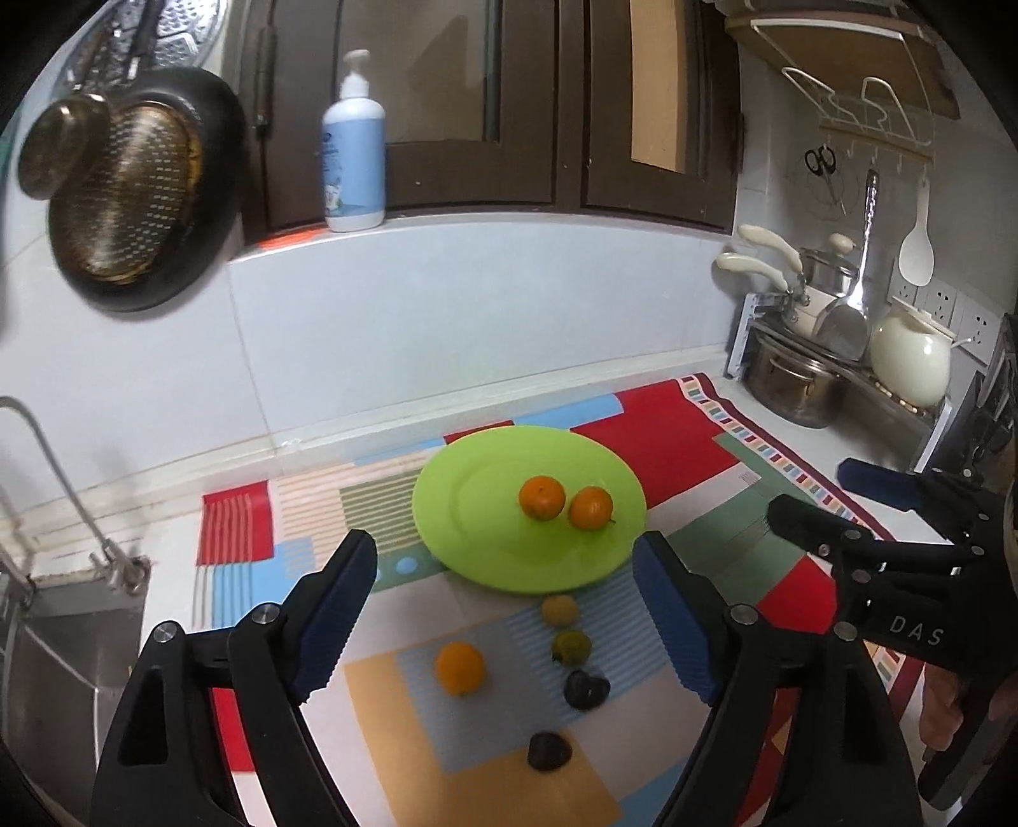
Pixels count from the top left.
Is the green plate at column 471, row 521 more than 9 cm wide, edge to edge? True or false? True.
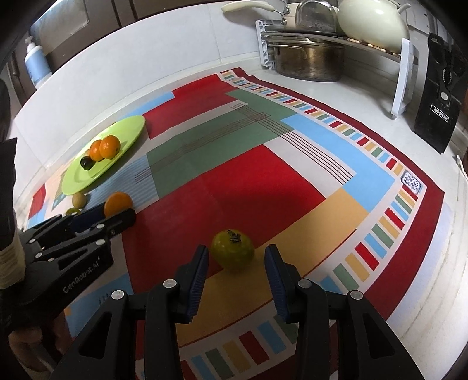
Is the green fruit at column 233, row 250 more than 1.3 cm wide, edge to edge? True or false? True.
